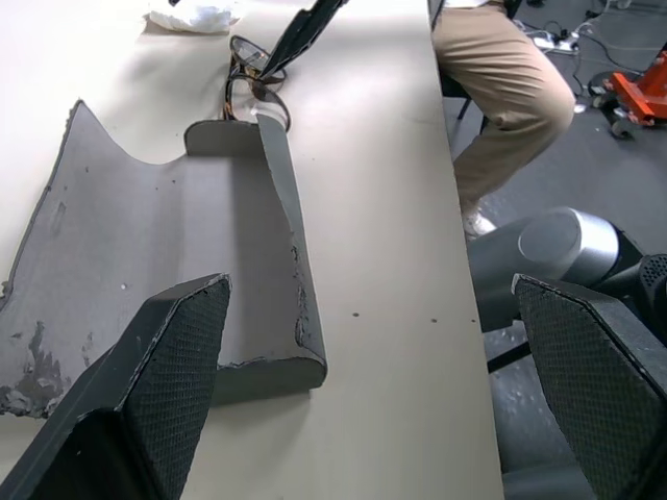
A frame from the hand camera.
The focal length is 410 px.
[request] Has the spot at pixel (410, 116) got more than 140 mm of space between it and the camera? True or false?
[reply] true
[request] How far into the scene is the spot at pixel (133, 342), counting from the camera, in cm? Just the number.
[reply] 6.7
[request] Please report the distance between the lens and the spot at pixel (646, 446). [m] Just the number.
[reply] 0.060
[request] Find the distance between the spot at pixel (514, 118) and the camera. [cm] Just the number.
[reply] 90.2
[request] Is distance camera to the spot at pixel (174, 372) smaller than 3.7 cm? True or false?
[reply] false
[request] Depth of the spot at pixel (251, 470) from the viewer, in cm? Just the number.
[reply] 15.0
